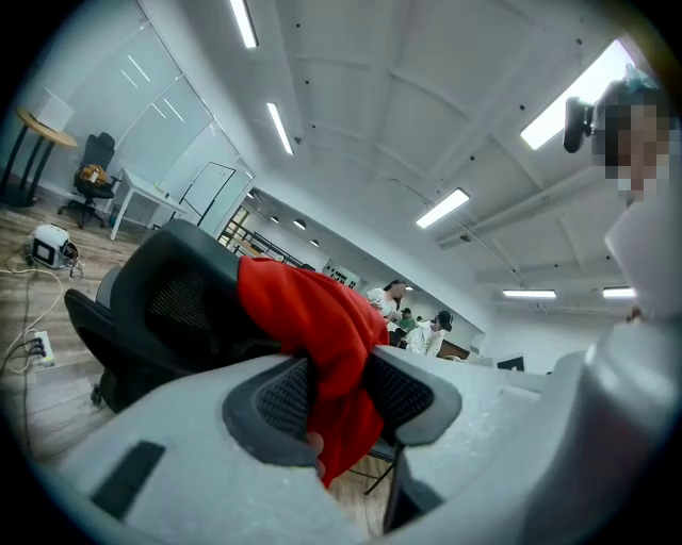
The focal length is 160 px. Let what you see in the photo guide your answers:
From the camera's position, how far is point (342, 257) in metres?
5.562

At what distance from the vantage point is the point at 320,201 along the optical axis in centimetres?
407.0

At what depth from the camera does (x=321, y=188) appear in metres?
4.083

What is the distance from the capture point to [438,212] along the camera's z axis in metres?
2.183

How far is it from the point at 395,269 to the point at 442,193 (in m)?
2.100

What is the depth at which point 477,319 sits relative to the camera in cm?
389.4

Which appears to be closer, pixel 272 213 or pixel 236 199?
pixel 236 199

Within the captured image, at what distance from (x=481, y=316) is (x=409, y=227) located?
3.546 metres

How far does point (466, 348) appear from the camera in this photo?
421.8 cm

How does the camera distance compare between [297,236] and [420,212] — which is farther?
[297,236]

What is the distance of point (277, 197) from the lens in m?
4.058

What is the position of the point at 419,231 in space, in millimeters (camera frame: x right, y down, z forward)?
(2101, -1040, 4037)

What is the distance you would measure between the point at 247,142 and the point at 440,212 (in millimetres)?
4383

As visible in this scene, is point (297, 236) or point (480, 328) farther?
point (297, 236)

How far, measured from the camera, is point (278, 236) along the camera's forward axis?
224.98 inches

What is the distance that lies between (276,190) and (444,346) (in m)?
7.034

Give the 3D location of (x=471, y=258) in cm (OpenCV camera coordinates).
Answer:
(351.2, -31.8, 365.2)
